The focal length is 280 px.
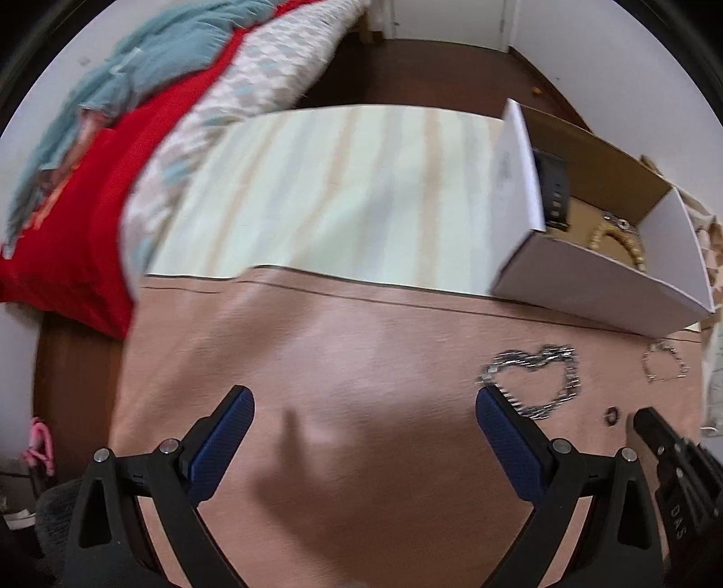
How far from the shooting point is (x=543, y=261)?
0.358 ft

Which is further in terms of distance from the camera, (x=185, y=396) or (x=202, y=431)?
(x=185, y=396)

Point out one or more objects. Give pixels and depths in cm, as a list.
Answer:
- striped cloth (326, 190): 19.7 cm

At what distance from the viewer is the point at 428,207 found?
18.2 centimetres

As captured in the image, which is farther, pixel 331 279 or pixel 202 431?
pixel 331 279

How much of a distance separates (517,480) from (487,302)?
0.112 meters

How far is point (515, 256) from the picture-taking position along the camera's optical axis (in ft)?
0.384

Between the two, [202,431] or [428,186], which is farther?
[428,186]

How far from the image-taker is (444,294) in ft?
0.532

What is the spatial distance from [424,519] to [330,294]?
14.5 cm

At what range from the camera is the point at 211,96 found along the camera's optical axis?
0.815 feet

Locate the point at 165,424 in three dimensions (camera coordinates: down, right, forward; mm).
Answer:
(80, -136, 142)

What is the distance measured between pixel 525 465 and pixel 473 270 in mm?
127

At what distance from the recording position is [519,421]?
7.8cm

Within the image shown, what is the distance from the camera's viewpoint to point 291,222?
7.46 inches

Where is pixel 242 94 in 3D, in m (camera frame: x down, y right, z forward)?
(-0.286, -0.163, 0.264)

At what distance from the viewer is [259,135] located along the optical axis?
0.775 feet

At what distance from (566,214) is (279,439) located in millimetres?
215
